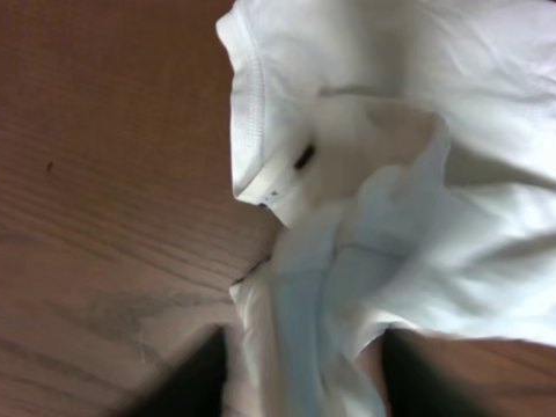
forward distance from the gripper tips along the gripper's pointing direction to the white cloth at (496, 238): 0.133 m.
the white cloth L/R of the fingertips: Right.
